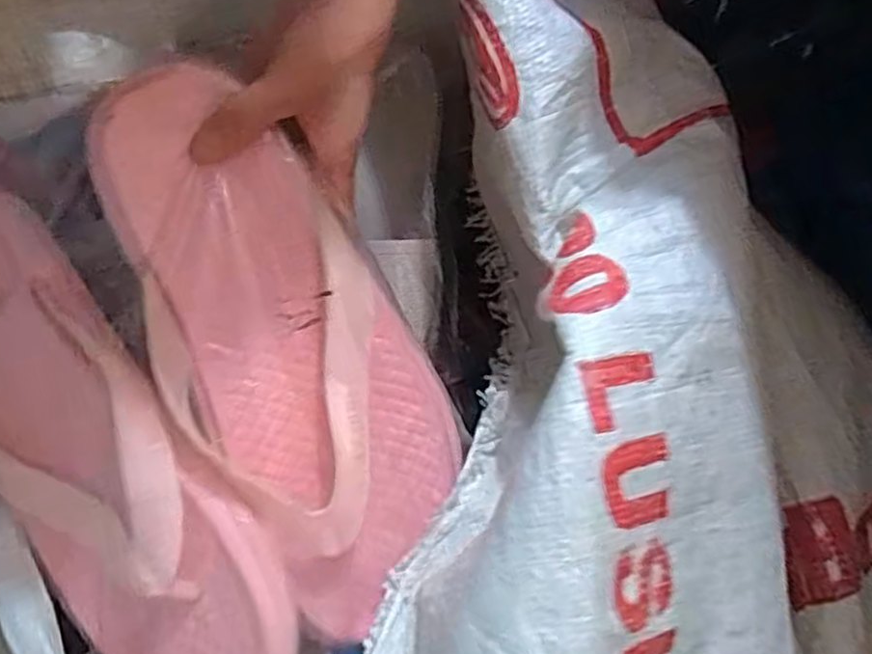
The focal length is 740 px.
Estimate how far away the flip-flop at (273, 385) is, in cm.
31.7
